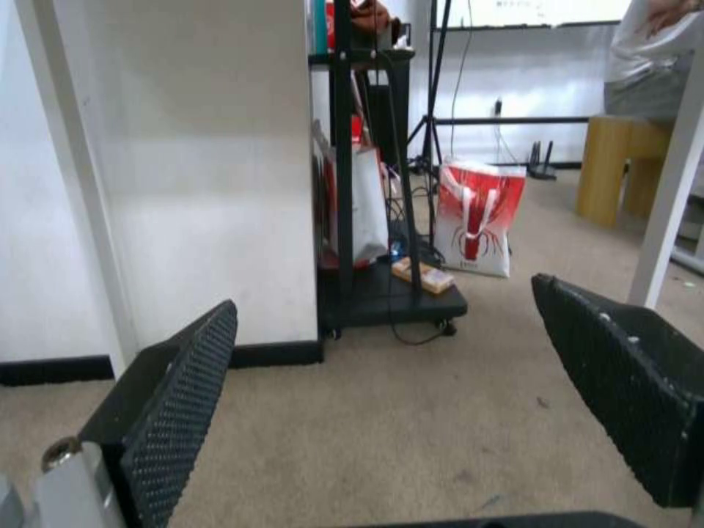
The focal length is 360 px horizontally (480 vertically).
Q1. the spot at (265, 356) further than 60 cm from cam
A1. Yes

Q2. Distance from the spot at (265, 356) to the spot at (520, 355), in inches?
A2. 26.3 in

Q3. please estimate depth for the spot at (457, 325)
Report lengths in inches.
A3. 42.0 in

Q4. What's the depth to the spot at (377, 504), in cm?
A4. 61.1 cm

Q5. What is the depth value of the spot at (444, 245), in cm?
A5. 136.0 cm

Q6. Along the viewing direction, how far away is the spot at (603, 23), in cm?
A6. 255.1 cm

